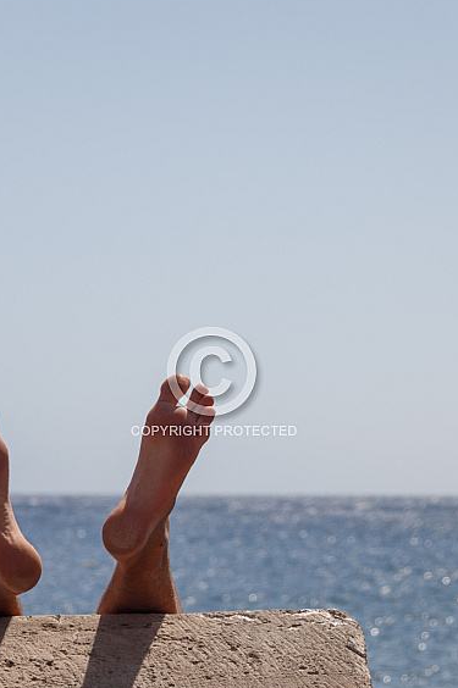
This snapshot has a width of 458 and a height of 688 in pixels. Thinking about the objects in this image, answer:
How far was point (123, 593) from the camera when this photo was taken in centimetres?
285

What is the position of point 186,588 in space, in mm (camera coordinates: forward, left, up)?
(19991, 849, -4876)

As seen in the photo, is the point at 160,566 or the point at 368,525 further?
the point at 368,525

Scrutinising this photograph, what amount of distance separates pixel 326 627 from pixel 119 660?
0.56 meters

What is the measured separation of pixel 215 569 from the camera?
2449 centimetres

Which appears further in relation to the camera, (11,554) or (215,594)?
(215,594)

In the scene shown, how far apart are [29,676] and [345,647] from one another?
0.81m

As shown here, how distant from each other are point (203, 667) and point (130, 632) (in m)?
0.24

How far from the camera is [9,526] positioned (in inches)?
107

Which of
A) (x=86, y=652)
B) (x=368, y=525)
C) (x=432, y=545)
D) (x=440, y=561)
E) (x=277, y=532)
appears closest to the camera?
(x=86, y=652)

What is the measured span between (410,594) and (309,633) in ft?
57.2

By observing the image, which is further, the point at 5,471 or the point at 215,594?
the point at 215,594

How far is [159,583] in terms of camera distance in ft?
9.42

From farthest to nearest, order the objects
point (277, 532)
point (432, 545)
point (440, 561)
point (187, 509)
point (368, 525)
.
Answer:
1. point (187, 509)
2. point (368, 525)
3. point (277, 532)
4. point (432, 545)
5. point (440, 561)

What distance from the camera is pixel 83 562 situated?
2438 cm

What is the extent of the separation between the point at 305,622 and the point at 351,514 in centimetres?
6442

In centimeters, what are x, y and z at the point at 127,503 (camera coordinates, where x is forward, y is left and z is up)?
(277, 28, -44)

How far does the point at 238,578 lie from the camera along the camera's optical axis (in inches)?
878

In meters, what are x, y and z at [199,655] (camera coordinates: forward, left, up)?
(2.55, 0.07, -0.79)

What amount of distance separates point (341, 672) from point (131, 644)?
1.77 ft

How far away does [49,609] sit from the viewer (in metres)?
15.4

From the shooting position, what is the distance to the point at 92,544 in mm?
31787

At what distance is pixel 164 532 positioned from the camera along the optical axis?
2854 millimetres
